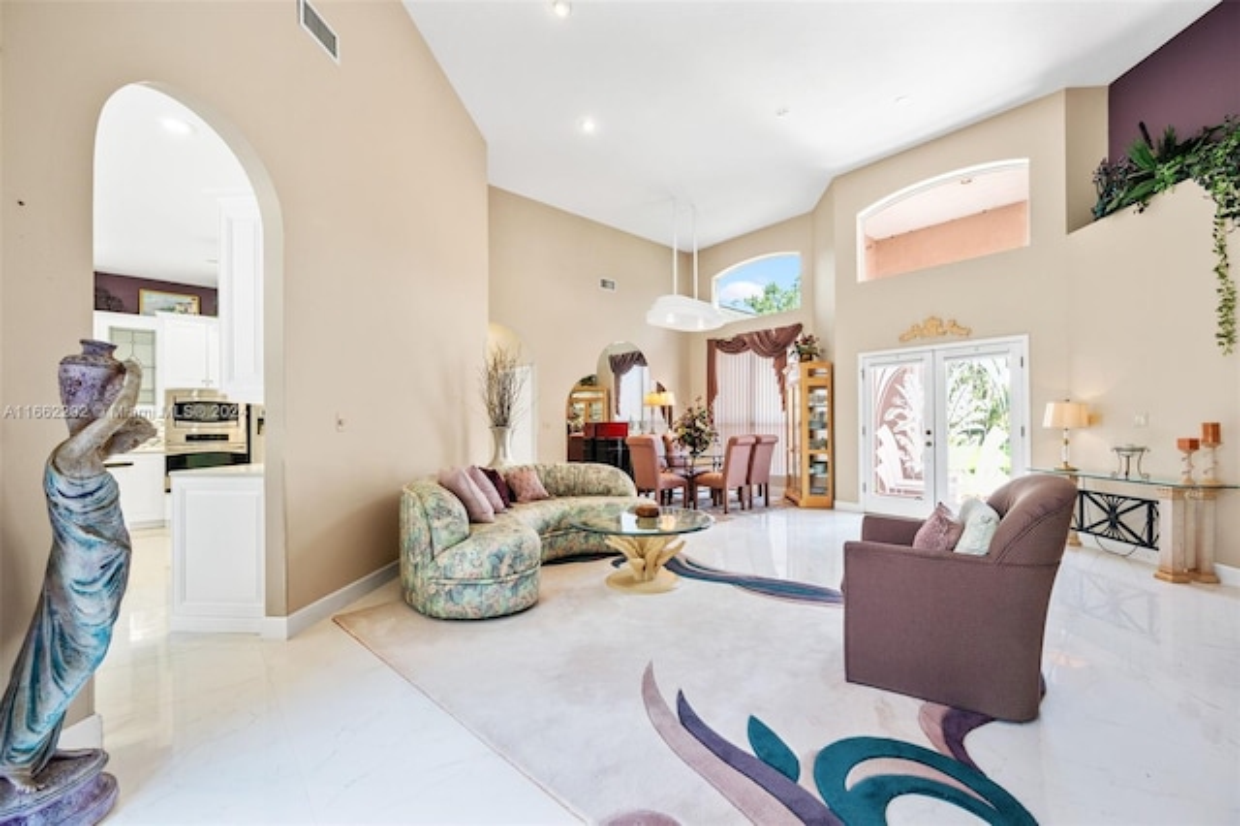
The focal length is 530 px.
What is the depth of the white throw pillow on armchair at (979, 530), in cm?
233.0
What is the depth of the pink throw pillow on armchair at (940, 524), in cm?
247.5
